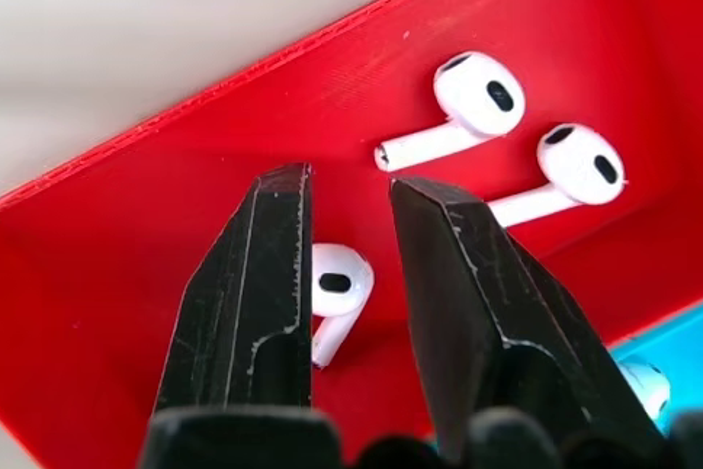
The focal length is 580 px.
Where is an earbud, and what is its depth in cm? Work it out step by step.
Pixel: (584, 170)
Edges: (545, 136), (562, 209)
Span in pixels = √((562 - 545)² + (209 - 136)²) = 75 px
Real span ≈ 1.7 cm
Distance = focal length × real span / span in pixels = 580 × 1.7 / 75 = 13.1 cm
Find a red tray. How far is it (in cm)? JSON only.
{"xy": [629, 7], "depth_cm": 12.2}
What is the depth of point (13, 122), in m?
0.12
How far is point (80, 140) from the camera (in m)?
0.12
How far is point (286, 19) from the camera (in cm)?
11.7
